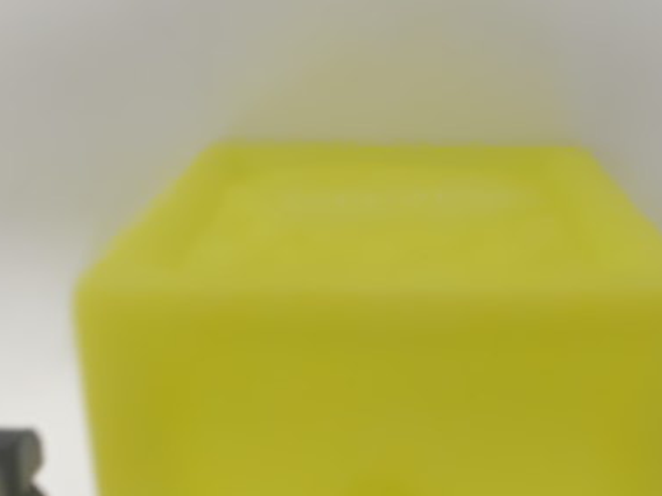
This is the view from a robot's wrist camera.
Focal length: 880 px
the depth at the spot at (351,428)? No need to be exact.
roughly 3 inches
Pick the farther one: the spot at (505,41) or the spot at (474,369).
the spot at (505,41)
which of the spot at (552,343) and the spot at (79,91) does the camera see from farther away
the spot at (79,91)
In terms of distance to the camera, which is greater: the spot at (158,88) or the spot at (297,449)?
the spot at (158,88)
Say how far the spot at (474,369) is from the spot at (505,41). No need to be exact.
roughly 2 inches
